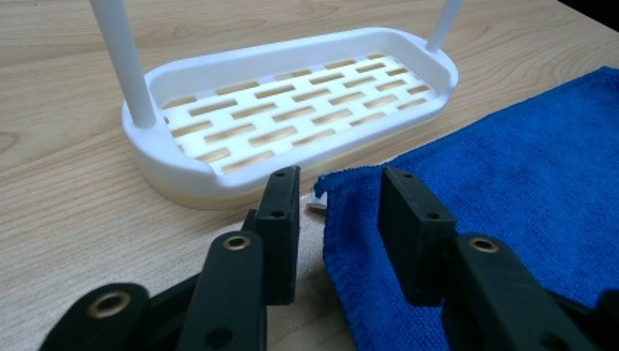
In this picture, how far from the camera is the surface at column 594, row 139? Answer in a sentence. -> In camera coordinates, the surface at column 594, row 139 has a depth of 7.8 inches.
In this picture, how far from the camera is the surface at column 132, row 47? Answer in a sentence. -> In camera coordinates, the surface at column 132, row 47 has a depth of 3.5 inches.
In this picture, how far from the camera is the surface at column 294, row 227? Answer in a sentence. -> In camera coordinates, the surface at column 294, row 227 has a depth of 3.1 inches.
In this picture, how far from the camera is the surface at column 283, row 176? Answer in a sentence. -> In camera coordinates, the surface at column 283, row 176 has a depth of 3.7 inches.
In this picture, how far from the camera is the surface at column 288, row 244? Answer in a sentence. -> In camera coordinates, the surface at column 288, row 244 has a depth of 2.9 inches.
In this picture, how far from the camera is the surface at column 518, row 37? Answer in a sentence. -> In camera coordinates, the surface at column 518, row 37 has a depth of 11.1 inches.
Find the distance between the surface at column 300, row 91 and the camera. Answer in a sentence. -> The z-distance from the camera to the surface at column 300, row 91 is 6.3 inches.
